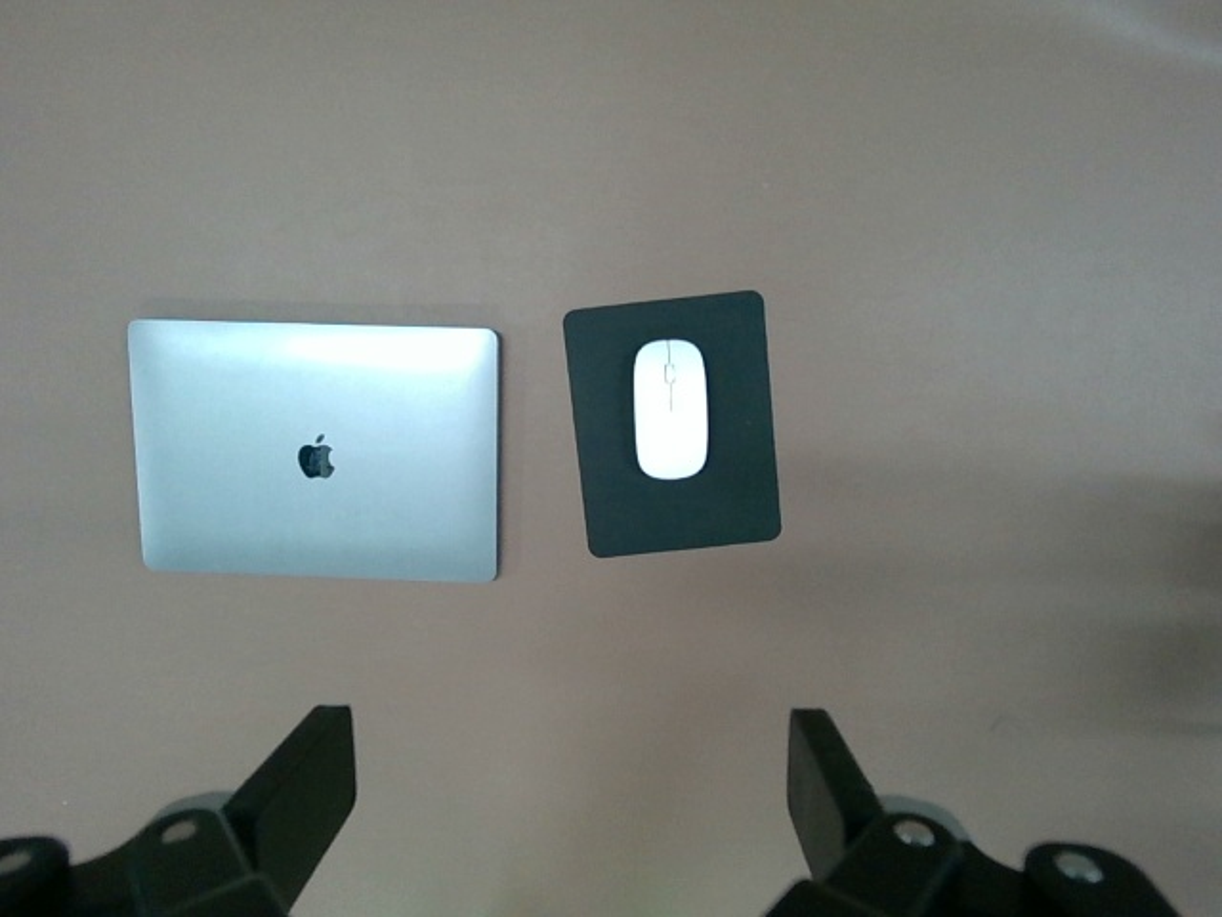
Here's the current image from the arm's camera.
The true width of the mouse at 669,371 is 2.3 inches.
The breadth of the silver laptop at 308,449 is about 8.2 inches.
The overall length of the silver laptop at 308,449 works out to 12.0 inches.
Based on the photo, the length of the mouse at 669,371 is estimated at 4.5 inches.
